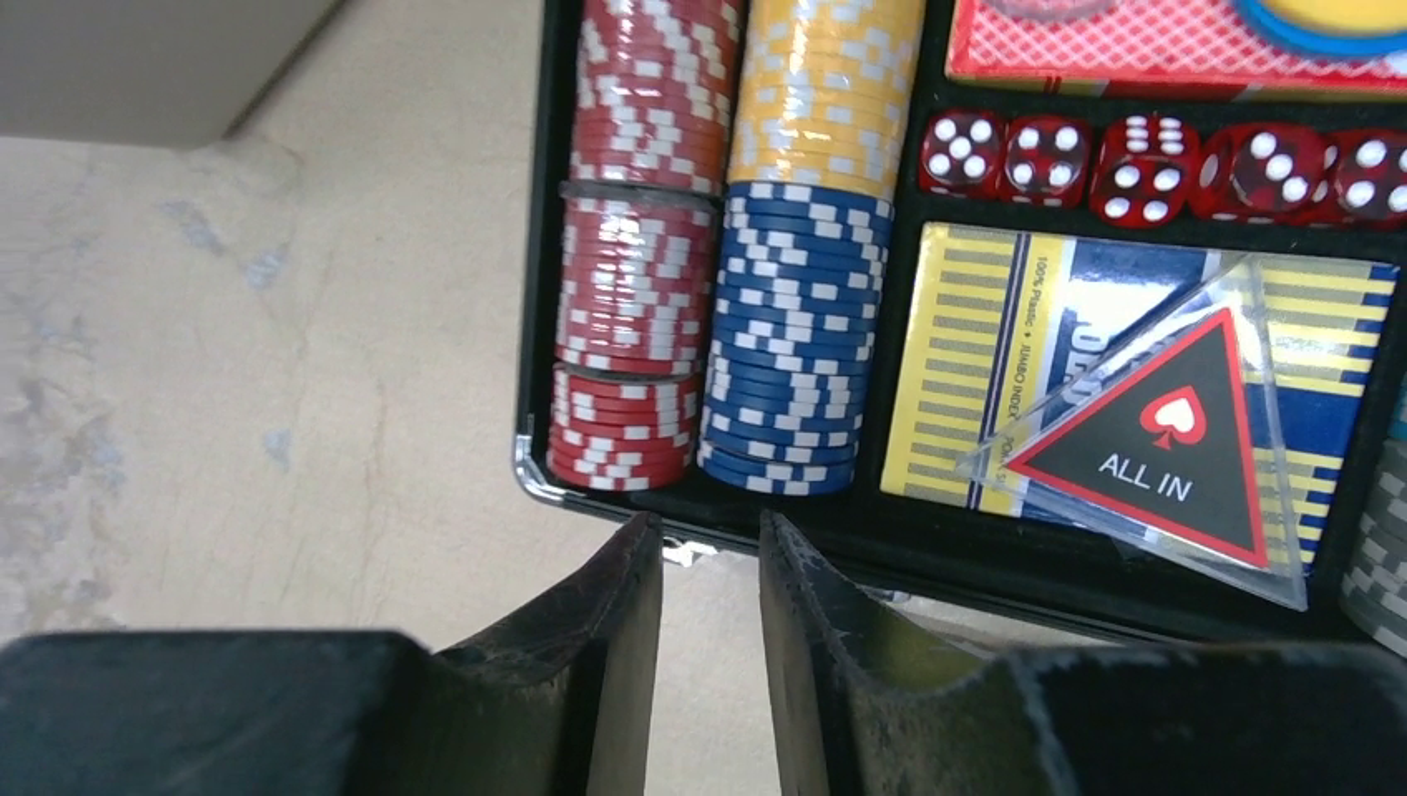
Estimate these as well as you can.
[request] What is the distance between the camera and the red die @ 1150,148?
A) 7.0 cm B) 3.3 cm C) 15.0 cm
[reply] C) 15.0 cm
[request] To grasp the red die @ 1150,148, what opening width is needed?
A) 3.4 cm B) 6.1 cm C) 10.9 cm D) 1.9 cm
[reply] D) 1.9 cm
